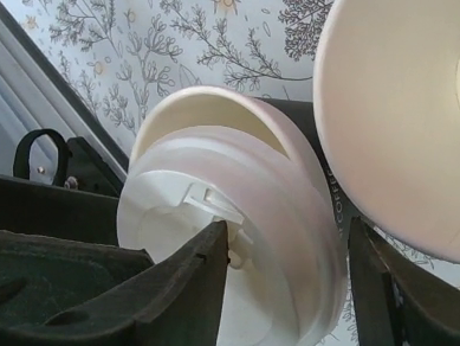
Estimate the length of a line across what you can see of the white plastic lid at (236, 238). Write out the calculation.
Real size ≈ 8.2 cm
Opposite edges: (155, 143), (322, 337)
Apparent size = √((322 - 155)² + (337 - 143)²) = 256 px
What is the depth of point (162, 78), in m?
0.318
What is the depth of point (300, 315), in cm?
14.1
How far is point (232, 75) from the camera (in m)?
0.284
